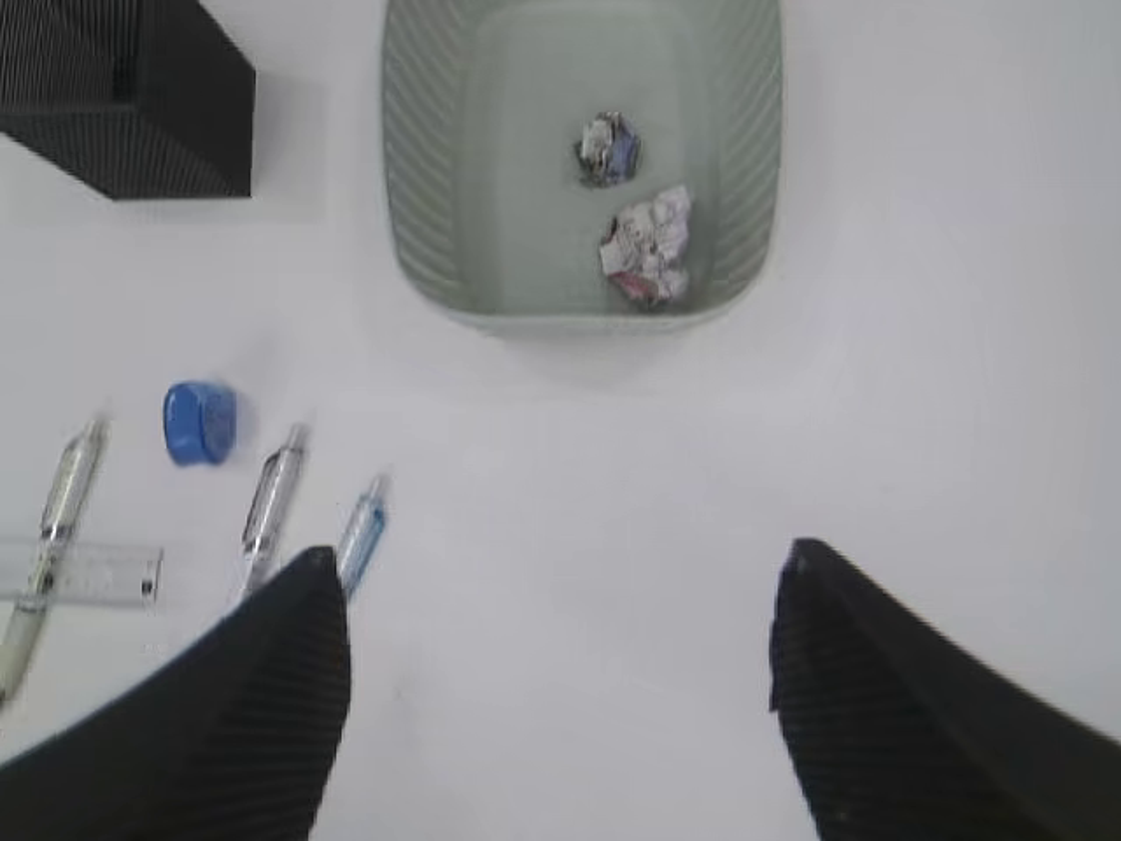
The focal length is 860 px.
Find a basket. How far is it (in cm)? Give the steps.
Location: (414, 158)
Edges: (384, 165), (780, 165)
Size in pixels = 780 − 384 = 396 px
Actual size ≈ 15.7 cm
Depth = focal length × actual size / size in pixels = 860 × 15.7 / 396 = 34.1 cm
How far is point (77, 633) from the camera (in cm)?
40.9
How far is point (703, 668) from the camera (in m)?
0.394
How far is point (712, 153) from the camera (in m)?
0.418
